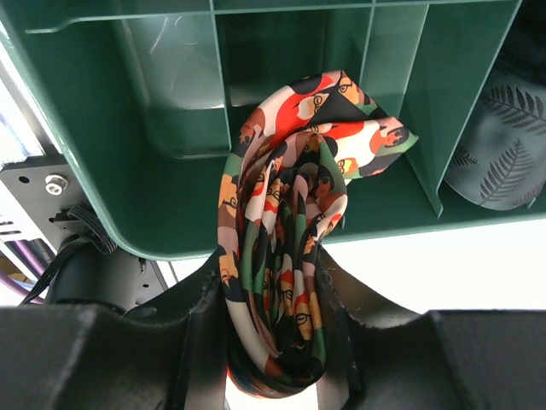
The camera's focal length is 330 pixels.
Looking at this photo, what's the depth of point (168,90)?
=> It's about 20 centimetres away.
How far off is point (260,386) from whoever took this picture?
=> 9 centimetres or so.
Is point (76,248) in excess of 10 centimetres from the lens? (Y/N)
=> Y
